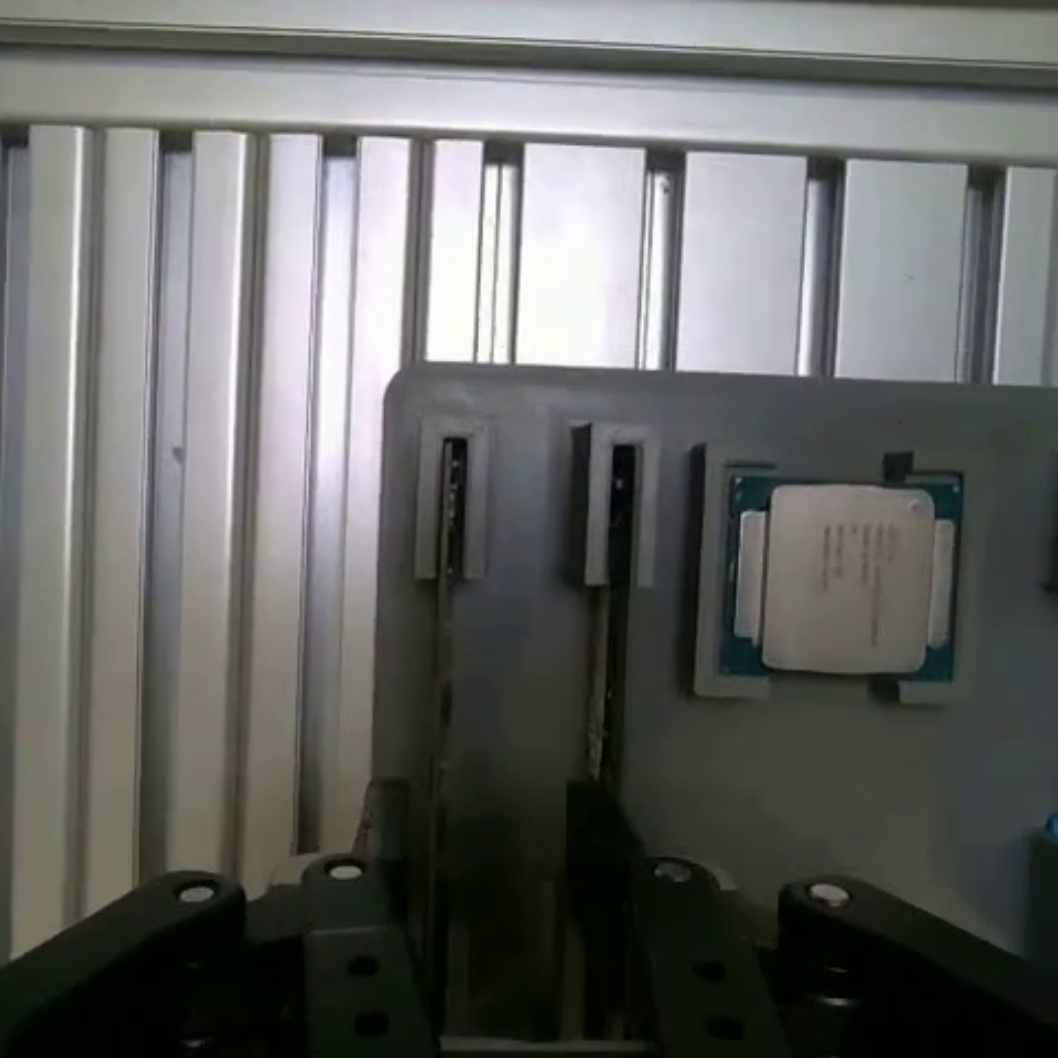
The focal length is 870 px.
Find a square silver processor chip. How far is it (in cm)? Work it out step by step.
Pixel: (849, 560)
Edge pixels: (843, 673), (854, 486)
Apparent size = √((854 - 843)² + (673 - 486)²) = 187 px
Actual size ≈ 4.2 cm
Distance from the camera = focal length × actual size / apparent size = 870 × 4.2 / 187 = 19.5 cm
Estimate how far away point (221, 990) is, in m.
0.09
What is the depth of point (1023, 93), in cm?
21.1
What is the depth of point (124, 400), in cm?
21.4
